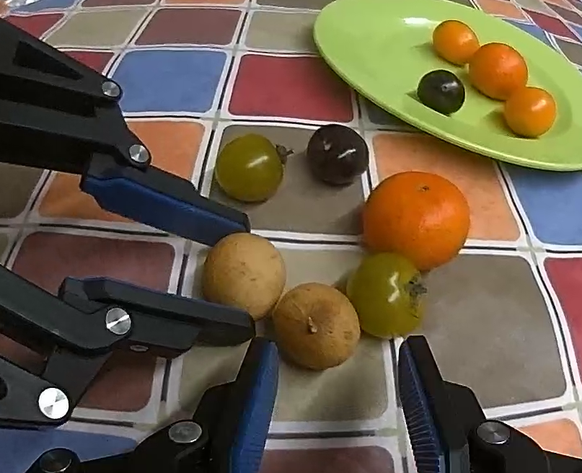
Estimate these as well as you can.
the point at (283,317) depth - 13.2 cm
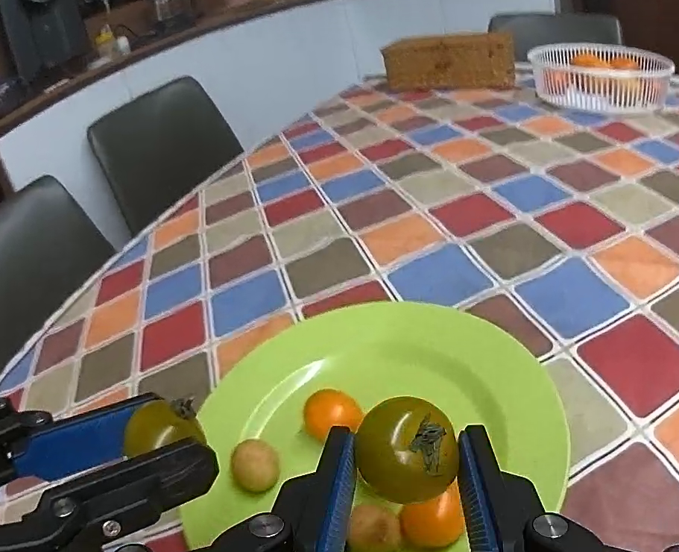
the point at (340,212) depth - 48.8 cm
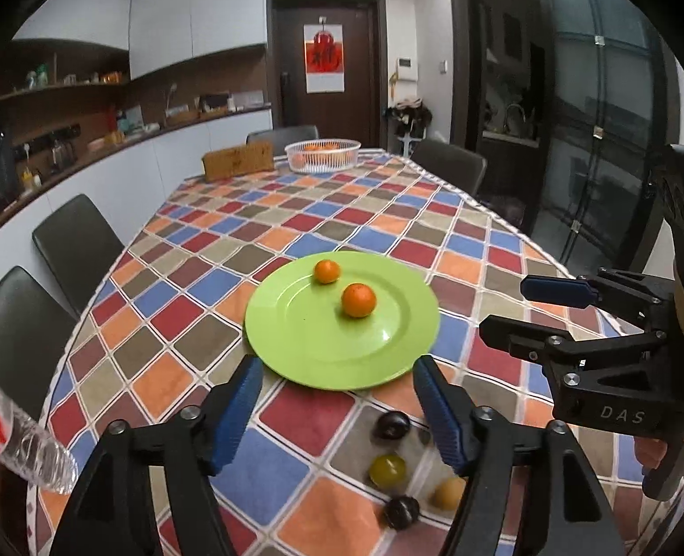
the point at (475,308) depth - 32.1 cm
